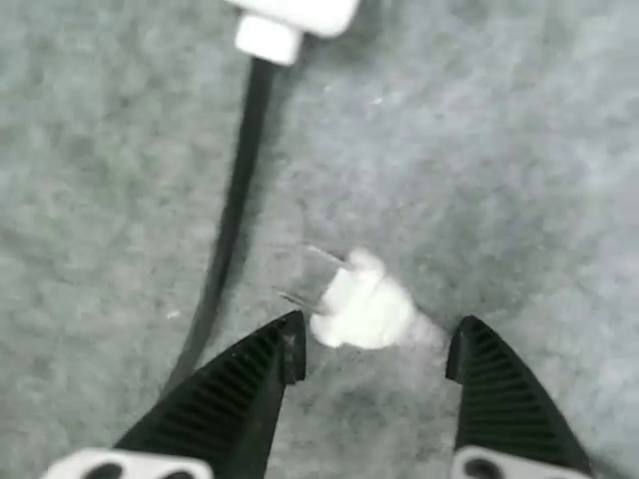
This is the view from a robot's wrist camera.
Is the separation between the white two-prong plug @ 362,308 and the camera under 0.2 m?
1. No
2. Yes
2.
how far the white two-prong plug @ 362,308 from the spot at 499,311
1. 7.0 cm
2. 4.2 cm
2.
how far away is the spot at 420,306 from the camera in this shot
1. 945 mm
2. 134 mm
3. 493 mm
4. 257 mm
2.
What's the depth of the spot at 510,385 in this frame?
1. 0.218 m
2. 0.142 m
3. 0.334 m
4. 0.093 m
4.
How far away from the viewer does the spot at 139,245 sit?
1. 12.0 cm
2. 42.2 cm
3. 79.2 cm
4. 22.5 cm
1.
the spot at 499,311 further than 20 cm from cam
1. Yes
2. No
2.
